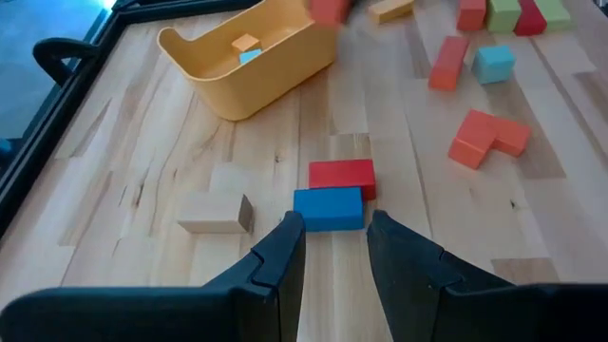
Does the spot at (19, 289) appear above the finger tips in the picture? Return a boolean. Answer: false
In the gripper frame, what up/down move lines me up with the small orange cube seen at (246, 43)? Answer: up 0.080 meters
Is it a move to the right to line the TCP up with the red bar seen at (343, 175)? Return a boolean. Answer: true
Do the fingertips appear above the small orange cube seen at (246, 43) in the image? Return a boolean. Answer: false
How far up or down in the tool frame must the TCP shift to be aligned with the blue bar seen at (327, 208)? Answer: down 0.063 meters
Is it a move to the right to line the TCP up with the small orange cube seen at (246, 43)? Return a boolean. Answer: false
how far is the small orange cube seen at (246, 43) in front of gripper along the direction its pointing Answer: about 0.348 meters
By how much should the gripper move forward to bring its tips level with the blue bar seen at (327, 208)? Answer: about 0.144 meters
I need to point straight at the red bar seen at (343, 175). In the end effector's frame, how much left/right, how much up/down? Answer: right 0.023 meters / down 0.042 meters
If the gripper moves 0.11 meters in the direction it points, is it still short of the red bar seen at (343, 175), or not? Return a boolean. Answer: true
